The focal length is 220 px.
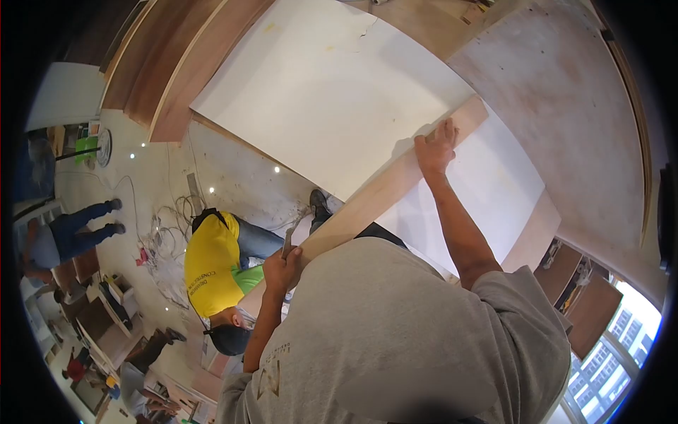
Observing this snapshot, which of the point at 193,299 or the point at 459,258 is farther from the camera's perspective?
the point at 193,299

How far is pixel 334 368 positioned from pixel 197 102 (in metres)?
0.658

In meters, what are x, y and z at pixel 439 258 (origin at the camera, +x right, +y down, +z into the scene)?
(0.287, 0.122, 0.604)

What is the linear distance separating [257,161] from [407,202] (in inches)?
40.58

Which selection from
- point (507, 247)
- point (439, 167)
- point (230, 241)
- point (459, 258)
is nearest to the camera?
point (459, 258)

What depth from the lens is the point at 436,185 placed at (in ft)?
1.427

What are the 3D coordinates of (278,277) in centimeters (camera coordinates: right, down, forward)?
(-15.0, 13.7, 47.0)

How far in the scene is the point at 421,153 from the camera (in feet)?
1.467

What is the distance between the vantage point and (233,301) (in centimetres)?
80.3

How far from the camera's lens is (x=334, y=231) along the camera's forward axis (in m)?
0.538

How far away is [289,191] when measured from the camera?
51.18 inches

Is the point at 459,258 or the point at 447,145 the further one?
the point at 447,145

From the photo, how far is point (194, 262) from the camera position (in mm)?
814

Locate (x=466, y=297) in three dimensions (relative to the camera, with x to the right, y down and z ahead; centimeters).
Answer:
(15.0, 9.7, 22.3)

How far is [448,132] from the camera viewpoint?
0.443m

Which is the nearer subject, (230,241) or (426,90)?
(426,90)

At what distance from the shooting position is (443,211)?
0.428 metres

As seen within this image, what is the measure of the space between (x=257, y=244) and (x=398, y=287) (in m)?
1.008

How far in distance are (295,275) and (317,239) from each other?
107 mm

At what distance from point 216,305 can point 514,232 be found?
1.248m

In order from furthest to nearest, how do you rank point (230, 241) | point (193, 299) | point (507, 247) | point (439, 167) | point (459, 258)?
point (230, 241) → point (193, 299) → point (507, 247) → point (439, 167) → point (459, 258)

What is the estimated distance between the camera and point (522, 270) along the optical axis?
26.0cm

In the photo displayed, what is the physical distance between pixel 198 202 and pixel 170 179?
1.029 ft
